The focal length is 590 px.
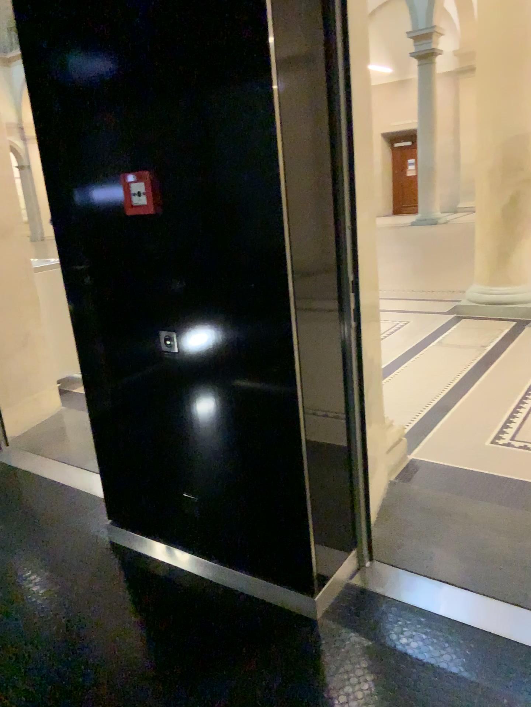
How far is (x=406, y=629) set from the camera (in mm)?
1925

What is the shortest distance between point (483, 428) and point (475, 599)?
1.43 m

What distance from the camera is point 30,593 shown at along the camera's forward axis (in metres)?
2.32

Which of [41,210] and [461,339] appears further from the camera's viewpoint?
[461,339]

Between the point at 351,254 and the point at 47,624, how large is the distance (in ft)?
5.66

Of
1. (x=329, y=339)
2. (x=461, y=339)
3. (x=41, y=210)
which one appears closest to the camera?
(x=329, y=339)

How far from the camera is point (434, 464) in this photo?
2.96m

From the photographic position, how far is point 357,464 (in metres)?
2.16

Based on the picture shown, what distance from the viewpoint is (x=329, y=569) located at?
198 centimetres

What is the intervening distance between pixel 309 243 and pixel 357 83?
0.82 meters

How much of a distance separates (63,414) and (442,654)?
10.1 ft

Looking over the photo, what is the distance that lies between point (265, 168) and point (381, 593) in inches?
59.8

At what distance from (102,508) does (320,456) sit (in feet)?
4.59

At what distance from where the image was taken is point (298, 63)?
1.67 m

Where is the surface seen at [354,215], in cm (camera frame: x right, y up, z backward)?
(31, 45, -204)

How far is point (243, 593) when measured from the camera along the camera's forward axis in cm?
217

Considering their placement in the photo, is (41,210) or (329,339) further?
(41,210)

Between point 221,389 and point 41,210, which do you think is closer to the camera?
point 221,389

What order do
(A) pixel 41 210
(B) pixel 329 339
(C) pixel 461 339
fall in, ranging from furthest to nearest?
(C) pixel 461 339, (A) pixel 41 210, (B) pixel 329 339

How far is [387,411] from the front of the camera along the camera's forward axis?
363 centimetres

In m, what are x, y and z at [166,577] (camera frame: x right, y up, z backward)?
(-0.39, -0.91, -2.31)

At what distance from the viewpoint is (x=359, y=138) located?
2188mm

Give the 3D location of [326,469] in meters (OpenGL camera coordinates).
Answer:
(0.20, -0.41, -1.94)
